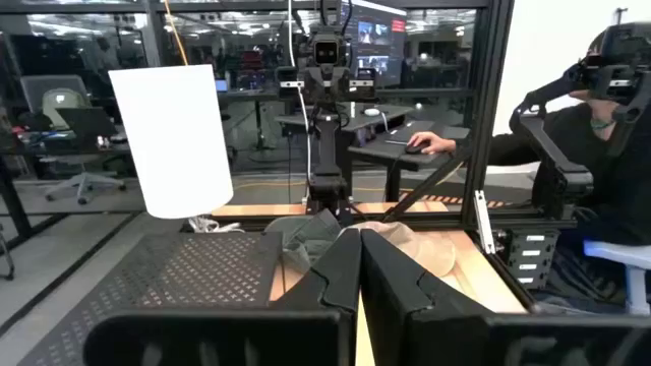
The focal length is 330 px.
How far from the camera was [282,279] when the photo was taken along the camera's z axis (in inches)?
26.09

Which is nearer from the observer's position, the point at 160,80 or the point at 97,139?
the point at 160,80

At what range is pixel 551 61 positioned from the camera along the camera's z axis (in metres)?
3.051

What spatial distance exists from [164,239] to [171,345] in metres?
0.557

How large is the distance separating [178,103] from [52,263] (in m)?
2.269

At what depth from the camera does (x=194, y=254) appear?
48.8 centimetres

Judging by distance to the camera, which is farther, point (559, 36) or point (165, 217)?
point (559, 36)

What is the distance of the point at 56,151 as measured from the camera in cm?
151.2

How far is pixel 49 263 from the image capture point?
2069 millimetres

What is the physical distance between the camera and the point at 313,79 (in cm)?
56.5

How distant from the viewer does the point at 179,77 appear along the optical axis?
1.631 feet

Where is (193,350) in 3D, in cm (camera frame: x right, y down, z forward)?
(-1.5, 1.8, 3.6)

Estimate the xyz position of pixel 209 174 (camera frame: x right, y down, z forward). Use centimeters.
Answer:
(-20.4, -2.1, 56.3)

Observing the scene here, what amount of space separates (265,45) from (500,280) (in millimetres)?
3098

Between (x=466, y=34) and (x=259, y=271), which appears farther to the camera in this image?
(x=466, y=34)

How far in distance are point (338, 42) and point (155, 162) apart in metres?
0.365

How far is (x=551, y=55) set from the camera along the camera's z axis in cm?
303.3

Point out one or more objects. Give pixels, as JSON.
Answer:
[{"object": "seated person", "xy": [600, 142]}]
